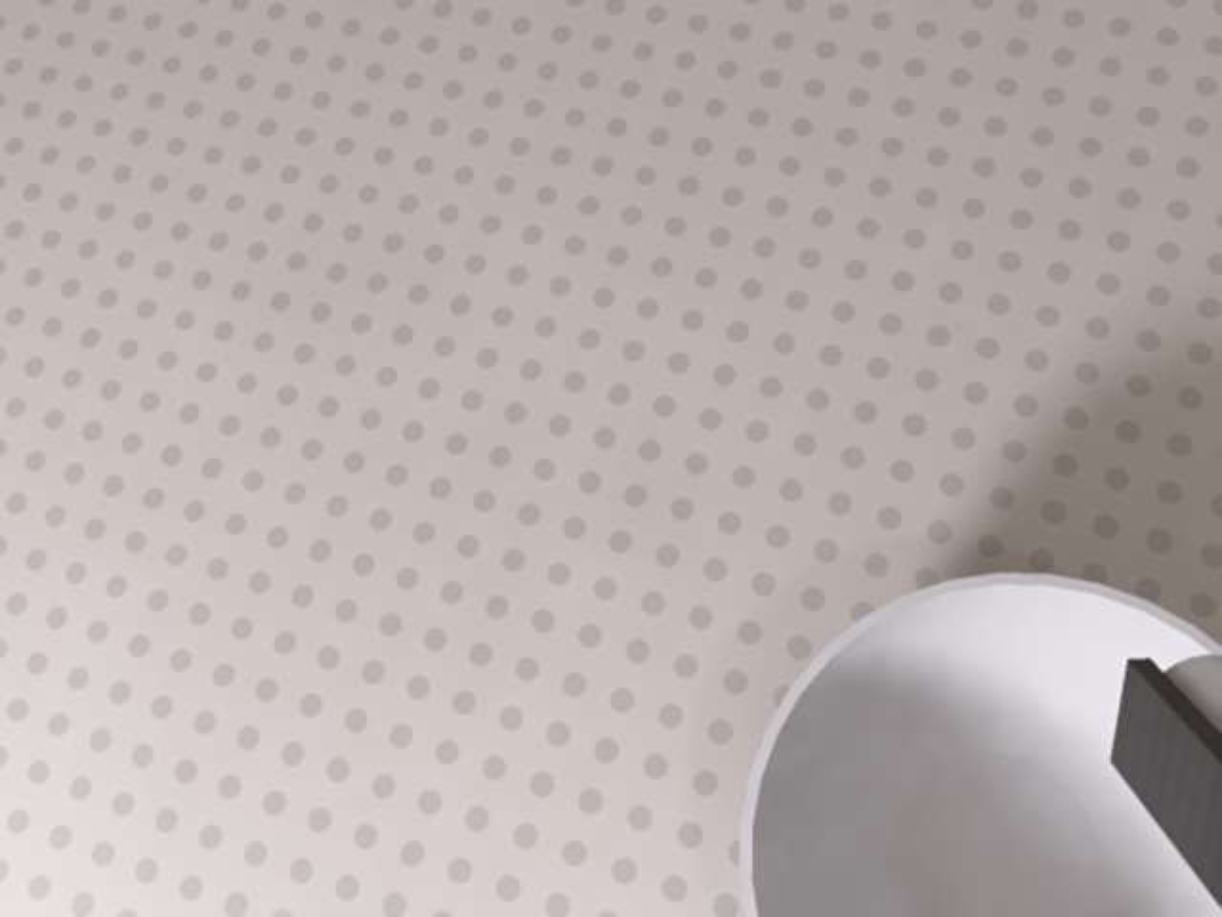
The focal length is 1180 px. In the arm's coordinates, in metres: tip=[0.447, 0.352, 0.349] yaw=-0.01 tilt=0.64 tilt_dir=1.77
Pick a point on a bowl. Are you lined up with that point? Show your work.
Bowl: pixel (967, 763)
Going straight down, the gripper lands at: (695, 767)
Error right in the picture ≈ 0.078 m
Error up in the picture ≈ -0.001 m
Picture right, in the arm's axes = (cos(yaw), sin(yaw)) = (cos(-0.01), sin(-0.01)) = (1.000, -0.010)
Picture up, in the arm's axes = (-sin(yaw), cos(yaw)) = (0.010, 1.000)
Move = error right × picture right + error up × picture up = 0.078 × (1.000, -0.010) + (-0.001) × (0.010, 1.000) = (0.078, -0.002) m
Target = tip + move = (0.447, 0.352) + (0.078, -0.002) = (0.525, 0.350) m
Distance to move = √(0.078² + (-0.002)²) = 0.078 m
Lined up (within 0.02 m)? 0.078 ≥ 0.02, so no
